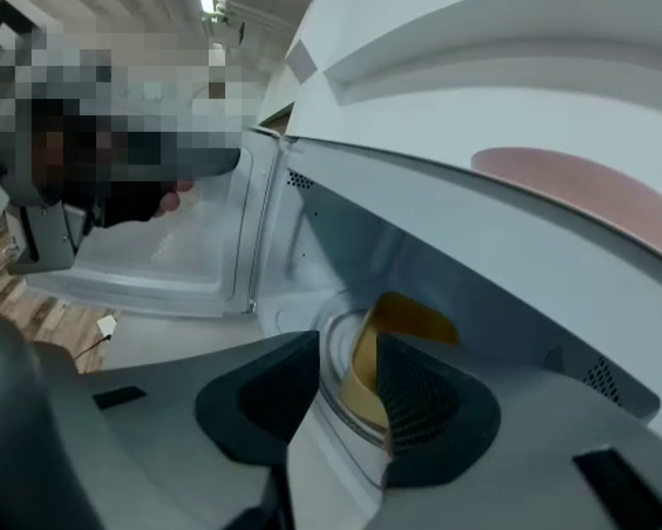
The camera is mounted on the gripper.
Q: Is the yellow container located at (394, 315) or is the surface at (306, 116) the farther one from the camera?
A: the surface at (306, 116)
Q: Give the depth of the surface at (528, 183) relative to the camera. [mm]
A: ~94 millimeters
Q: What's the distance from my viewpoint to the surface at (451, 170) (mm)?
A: ~66 millimeters
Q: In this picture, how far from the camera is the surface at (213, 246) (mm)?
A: ~225 millimeters
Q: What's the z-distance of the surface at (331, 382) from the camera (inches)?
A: ~8.3 inches
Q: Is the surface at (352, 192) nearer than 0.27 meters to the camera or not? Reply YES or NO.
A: YES
